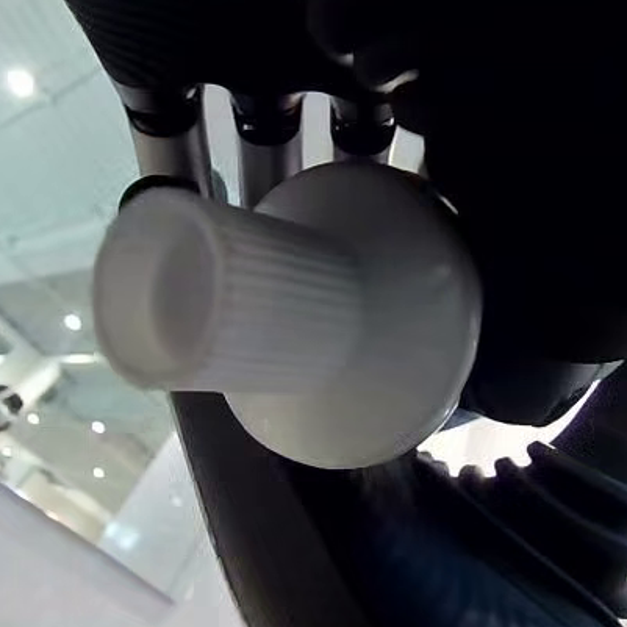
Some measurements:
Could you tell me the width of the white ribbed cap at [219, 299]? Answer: Best guess: 2.3 centimetres.
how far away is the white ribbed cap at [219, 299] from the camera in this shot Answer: The white ribbed cap at [219, 299] sits about 5.2 centimetres away.
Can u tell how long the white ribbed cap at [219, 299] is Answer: It comes to about 3.6 centimetres.
